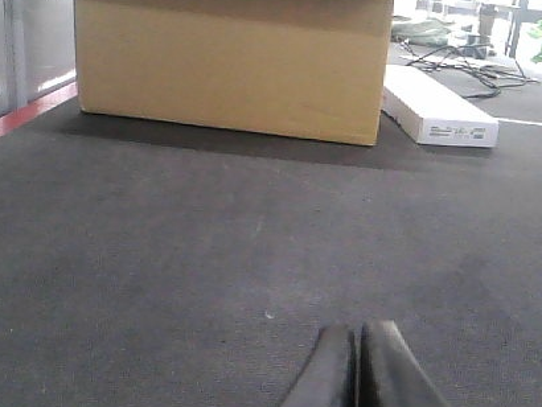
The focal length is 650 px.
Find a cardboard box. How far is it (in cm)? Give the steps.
Pixel: (192, 38)
Opposite edges: (75, 24), (385, 62)
Size in pixels = sqrt((385 - 75)^2 + (62 - 24)^2) = 312 px
True size: about 44.3 cm
Distance from the camera = focal length * true size / size in pixels = 650 * 44.3 / 312 = 92.3 cm
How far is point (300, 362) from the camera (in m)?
0.442
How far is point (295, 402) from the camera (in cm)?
8.8
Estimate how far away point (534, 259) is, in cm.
66.4
